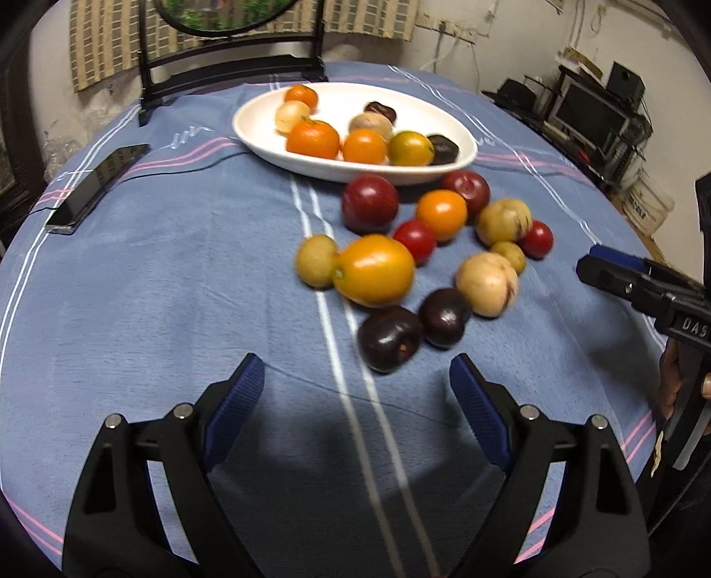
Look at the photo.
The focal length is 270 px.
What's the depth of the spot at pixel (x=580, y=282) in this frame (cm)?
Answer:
18.2
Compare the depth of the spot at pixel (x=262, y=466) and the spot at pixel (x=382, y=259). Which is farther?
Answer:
spot at pixel (x=382, y=259)
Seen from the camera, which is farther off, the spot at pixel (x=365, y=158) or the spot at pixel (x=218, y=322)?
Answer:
spot at pixel (x=365, y=158)
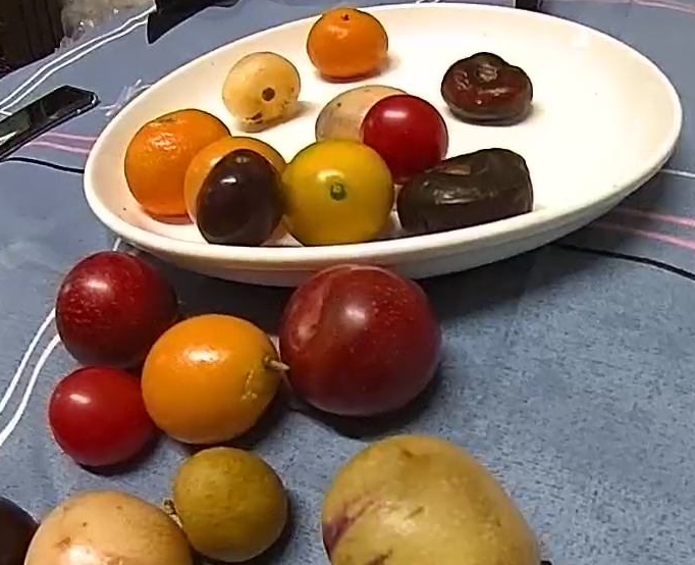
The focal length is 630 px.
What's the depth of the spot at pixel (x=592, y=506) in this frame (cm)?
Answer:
13.0
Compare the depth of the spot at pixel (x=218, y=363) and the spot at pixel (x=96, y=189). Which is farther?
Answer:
spot at pixel (x=96, y=189)
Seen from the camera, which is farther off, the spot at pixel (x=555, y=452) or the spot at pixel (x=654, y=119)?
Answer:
spot at pixel (x=654, y=119)
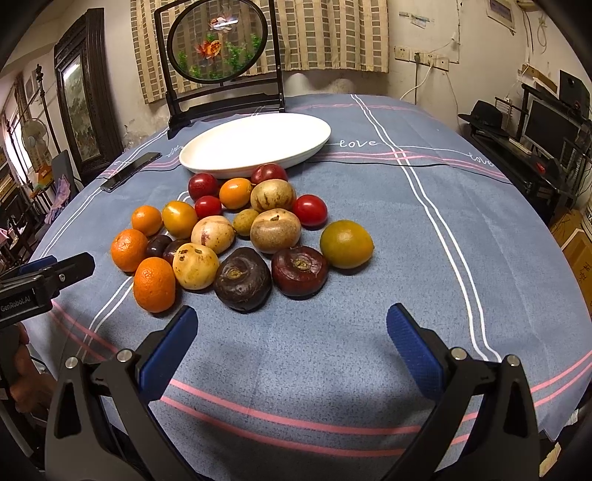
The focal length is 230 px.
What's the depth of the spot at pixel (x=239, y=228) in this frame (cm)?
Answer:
20.5
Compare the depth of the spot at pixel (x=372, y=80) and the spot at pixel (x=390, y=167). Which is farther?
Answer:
spot at pixel (x=372, y=80)
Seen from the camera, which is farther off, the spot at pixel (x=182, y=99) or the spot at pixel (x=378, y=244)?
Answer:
spot at pixel (x=182, y=99)
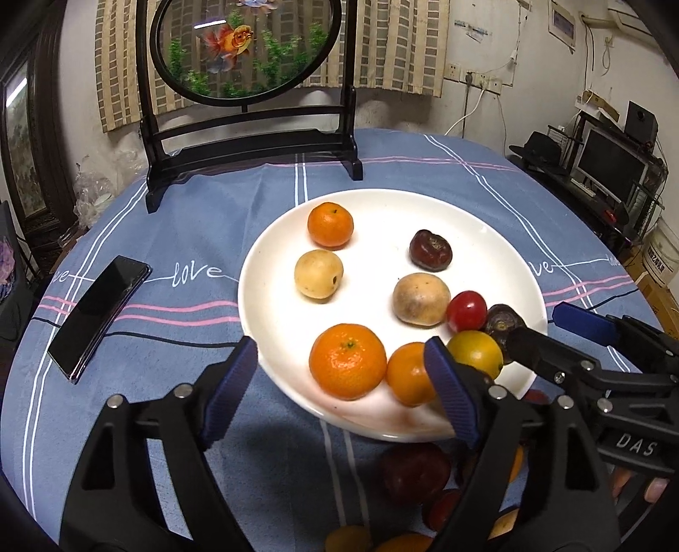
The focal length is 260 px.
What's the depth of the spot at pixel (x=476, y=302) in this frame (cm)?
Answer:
16.1
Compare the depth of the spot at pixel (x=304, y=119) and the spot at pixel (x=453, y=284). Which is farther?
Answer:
spot at pixel (x=304, y=119)
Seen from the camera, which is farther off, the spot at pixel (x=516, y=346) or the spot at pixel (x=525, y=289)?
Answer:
spot at pixel (x=525, y=289)
